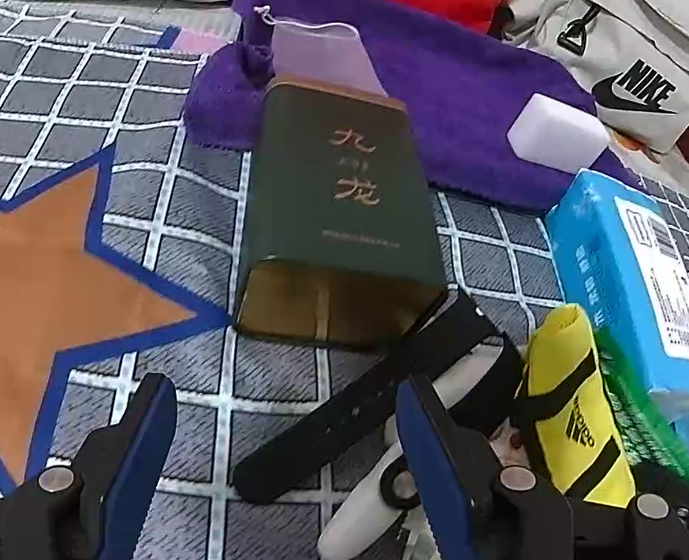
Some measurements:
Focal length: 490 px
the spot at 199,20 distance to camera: 13.6 in.
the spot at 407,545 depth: 7.0 in.
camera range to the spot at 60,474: 2.7 in.
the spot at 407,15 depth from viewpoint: 15.7 in.
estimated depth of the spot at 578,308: 8.1 in.
